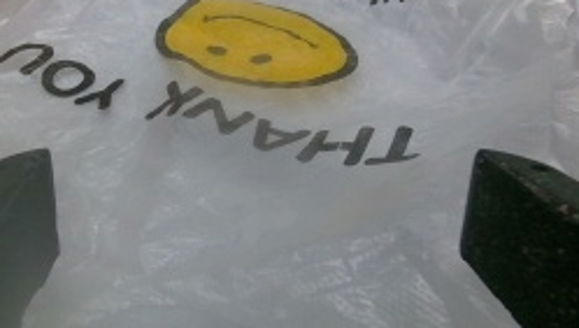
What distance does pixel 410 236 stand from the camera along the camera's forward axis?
0.651 ft

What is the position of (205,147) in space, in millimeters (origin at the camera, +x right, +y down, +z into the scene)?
(-37, -7, 218)

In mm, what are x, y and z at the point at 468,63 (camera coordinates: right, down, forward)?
(86, -50, 262)

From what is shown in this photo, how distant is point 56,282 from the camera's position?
0.168m

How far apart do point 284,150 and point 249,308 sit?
73 millimetres

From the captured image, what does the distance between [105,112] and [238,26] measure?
0.097m

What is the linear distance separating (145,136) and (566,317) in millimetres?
177

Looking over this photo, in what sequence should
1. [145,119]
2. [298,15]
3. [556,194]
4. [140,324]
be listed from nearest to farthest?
[556,194] < [140,324] < [145,119] < [298,15]

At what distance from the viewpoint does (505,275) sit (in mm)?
95

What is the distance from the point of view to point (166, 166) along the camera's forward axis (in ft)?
0.688

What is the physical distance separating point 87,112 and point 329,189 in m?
0.120

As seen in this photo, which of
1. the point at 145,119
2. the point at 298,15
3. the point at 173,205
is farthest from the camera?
the point at 298,15

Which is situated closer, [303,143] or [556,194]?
[556,194]

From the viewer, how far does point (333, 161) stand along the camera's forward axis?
0.217 meters

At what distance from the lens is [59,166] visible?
0.206 metres

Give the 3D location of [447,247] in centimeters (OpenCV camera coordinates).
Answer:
(5.7, 3.0, 19.7)

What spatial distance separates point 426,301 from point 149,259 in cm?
9.7

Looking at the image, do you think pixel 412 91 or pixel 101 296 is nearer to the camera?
pixel 101 296

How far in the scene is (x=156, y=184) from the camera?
20.3cm

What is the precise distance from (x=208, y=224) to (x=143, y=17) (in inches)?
6.31

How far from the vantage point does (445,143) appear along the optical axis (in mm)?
229

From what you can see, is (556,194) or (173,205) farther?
(173,205)

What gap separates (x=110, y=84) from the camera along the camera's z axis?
24.6 centimetres
